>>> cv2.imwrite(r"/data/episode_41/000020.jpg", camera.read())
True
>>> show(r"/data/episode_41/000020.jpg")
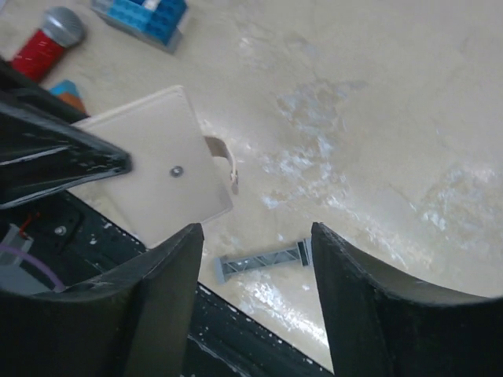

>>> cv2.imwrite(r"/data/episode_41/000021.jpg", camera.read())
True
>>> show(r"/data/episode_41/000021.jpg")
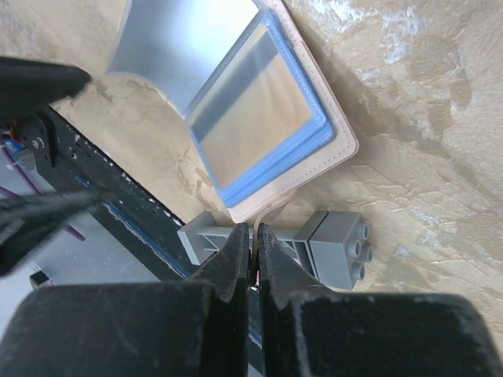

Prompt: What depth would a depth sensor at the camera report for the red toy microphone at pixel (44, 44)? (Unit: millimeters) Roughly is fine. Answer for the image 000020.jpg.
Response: 435 millimetres

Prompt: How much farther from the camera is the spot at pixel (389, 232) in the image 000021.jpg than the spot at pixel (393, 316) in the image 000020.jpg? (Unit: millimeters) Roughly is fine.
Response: 114 millimetres

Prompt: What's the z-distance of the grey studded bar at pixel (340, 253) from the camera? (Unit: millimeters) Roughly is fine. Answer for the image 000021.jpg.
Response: 160 millimetres

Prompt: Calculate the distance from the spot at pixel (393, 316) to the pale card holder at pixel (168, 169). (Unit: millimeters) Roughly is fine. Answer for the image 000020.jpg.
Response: 176 millimetres

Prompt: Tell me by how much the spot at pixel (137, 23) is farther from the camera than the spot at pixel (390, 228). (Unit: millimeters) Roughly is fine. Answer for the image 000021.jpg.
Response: 26 millimetres

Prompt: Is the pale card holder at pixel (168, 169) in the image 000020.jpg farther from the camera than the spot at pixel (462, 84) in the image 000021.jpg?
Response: yes

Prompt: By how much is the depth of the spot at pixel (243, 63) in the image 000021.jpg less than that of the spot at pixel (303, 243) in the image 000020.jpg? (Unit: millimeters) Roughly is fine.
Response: 202 millimetres

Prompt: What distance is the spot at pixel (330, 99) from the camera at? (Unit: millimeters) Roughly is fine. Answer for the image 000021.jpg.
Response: 137 millimetres

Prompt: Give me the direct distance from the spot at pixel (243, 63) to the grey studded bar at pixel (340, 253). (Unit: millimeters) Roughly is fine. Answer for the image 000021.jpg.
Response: 111 millimetres

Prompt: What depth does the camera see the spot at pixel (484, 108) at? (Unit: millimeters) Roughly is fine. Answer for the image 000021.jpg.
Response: 124 millimetres

